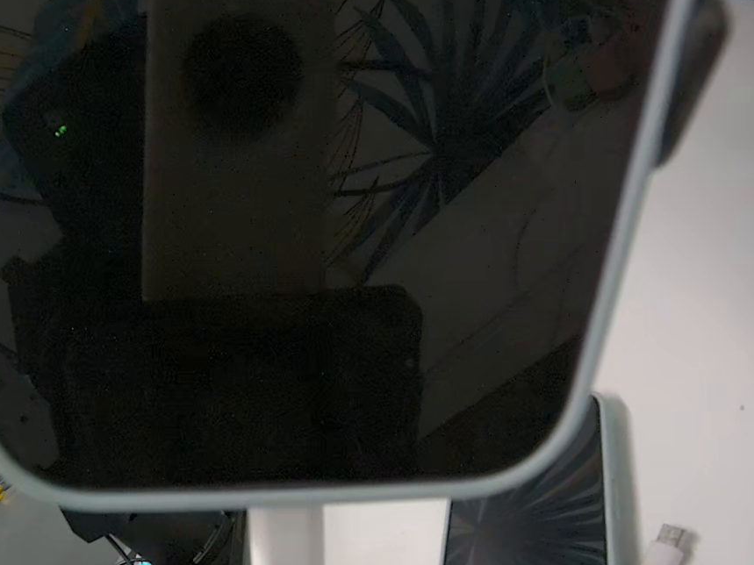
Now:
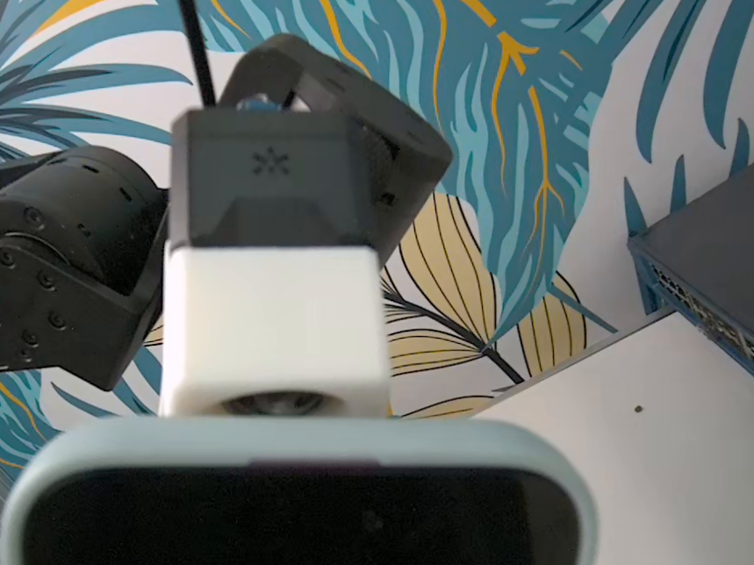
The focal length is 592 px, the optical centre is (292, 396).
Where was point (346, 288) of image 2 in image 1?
moved
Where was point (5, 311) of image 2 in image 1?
moved
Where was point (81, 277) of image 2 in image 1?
moved
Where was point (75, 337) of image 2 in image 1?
moved
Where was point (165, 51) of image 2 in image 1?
out of view
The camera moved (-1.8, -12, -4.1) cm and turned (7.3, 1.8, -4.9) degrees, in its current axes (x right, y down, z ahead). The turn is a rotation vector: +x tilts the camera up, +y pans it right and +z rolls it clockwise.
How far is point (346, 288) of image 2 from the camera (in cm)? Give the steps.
In image 1: it moved, so can't triangulate
Depth by eye ≈ 8.9 cm
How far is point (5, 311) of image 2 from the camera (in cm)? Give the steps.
In image 1: it moved, so can't triangulate
Depth by eye ≈ 19.2 cm
